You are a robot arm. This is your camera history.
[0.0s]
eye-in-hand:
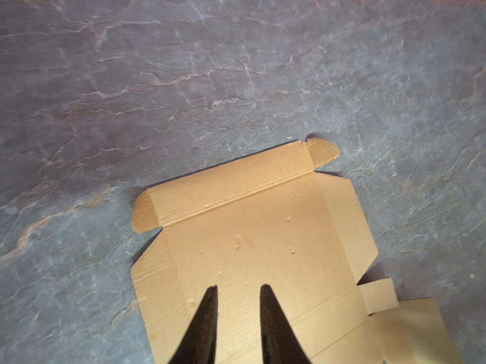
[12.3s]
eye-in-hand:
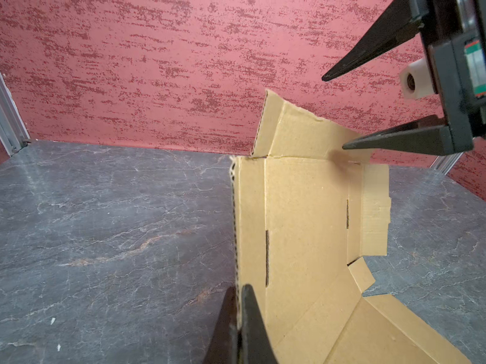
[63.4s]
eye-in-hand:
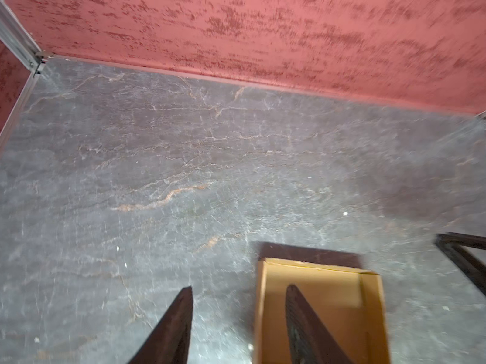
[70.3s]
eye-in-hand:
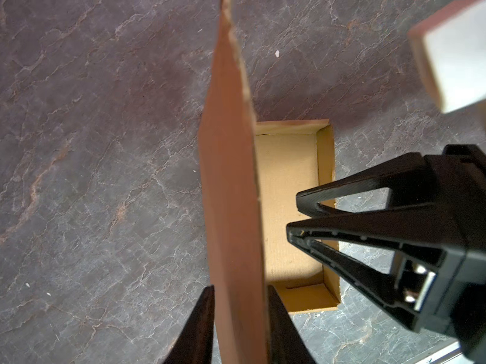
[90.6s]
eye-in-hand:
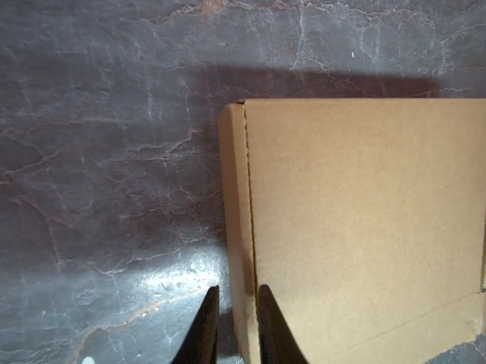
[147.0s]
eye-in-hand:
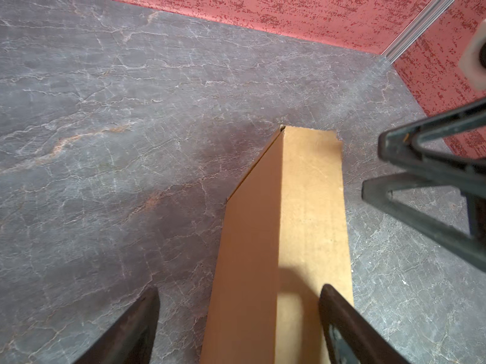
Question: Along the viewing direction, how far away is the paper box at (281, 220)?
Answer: 0.116 m

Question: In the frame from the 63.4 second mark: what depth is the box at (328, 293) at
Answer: 0.367 m

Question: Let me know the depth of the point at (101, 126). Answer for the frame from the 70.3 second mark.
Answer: 0.255 m

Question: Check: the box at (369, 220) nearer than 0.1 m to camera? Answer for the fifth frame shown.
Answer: no

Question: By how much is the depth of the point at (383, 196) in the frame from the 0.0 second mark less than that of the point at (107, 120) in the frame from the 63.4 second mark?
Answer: 0.126 m

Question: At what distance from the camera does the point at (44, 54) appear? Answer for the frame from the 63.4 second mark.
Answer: 0.452 m

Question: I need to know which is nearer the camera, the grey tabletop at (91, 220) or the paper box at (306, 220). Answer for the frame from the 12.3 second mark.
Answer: the paper box

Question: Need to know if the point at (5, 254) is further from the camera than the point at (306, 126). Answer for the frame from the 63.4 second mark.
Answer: no

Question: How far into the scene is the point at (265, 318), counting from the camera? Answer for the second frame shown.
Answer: 0.129 m

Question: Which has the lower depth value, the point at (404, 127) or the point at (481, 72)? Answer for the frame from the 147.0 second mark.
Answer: the point at (404, 127)

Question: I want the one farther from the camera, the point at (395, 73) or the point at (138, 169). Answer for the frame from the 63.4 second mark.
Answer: the point at (395, 73)

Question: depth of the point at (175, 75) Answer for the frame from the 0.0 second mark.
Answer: 0.236 m

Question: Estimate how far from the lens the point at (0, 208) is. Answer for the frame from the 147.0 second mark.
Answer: 0.183 m

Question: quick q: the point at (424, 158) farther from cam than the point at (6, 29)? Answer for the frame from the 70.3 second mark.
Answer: no

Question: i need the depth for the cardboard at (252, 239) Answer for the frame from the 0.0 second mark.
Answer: 0.232 m

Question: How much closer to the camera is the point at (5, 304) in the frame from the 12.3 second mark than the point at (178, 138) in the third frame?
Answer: 0.209 m

